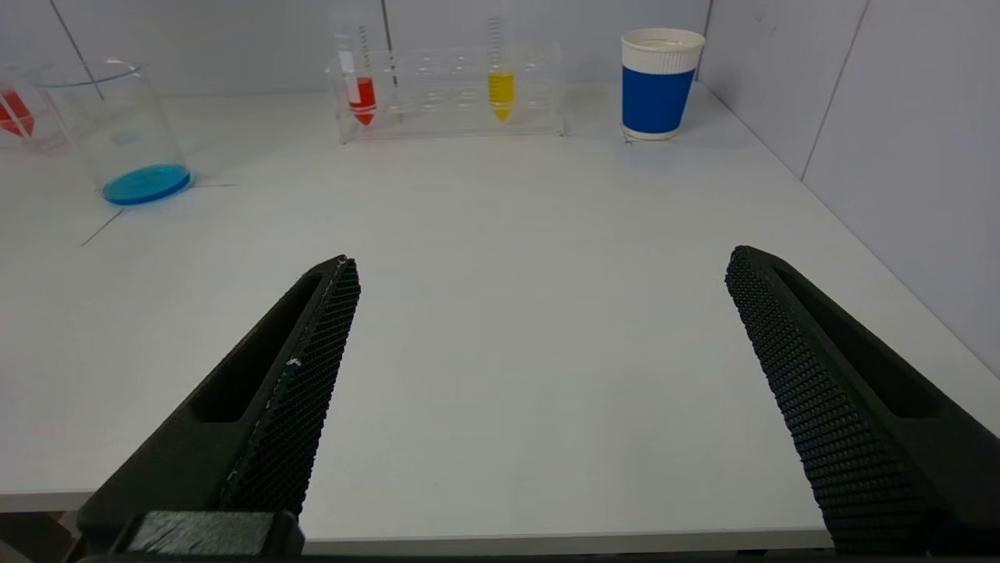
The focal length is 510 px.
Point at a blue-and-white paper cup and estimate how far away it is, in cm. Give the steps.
Pixel: (661, 51)
Endpoints: (623, 84), (691, 84)
Apparent size = 691 - 623 = 68 px
Actual size ≈ 6.3 cm
Distance = focal length × actual size / apparent size = 510 × 6.3 / 68 = 47.2 cm
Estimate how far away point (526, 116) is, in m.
0.545
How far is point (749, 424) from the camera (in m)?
0.253
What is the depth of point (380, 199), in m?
0.442
